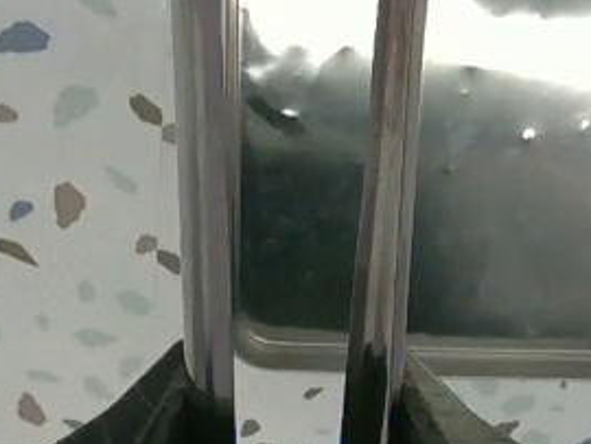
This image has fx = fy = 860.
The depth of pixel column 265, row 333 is 366 mm.
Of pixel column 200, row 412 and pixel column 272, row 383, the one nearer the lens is pixel column 200, row 412.
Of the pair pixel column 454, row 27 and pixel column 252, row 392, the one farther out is pixel column 252, row 392.
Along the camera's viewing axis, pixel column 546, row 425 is 400 mm out.
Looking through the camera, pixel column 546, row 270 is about 350 mm away.
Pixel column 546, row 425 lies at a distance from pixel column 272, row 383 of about 131 mm.
